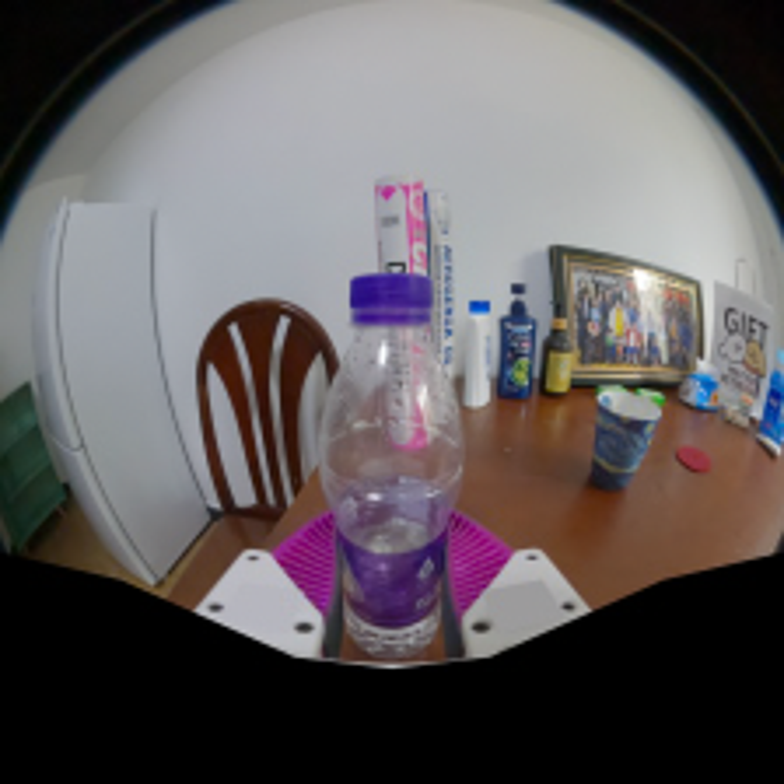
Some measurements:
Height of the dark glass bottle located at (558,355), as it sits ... 16 cm
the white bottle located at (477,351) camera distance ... 54 cm
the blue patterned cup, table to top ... 11 cm
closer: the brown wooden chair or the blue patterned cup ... The blue patterned cup
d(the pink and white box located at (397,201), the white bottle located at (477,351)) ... 31 cm
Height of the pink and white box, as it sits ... 37 cm
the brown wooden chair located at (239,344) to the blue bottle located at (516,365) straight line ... 71 cm
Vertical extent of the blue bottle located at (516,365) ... 17 cm
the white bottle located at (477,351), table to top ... 20 cm
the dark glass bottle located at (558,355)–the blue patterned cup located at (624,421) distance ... 34 cm
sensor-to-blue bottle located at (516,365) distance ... 58 cm
